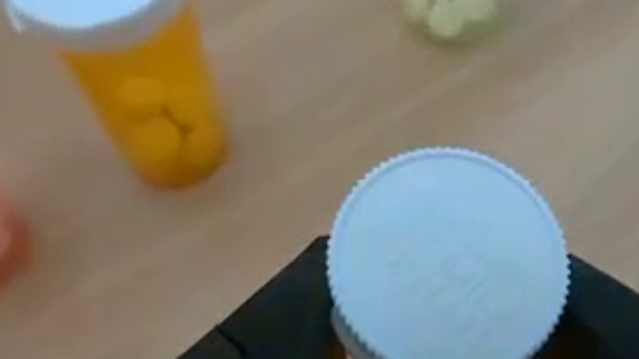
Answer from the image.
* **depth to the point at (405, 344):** 78 mm.
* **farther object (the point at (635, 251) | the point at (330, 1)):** The point at (330, 1).
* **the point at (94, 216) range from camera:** 156 mm.
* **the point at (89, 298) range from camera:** 150 mm.
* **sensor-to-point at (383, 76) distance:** 167 mm.
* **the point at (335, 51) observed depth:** 170 mm.
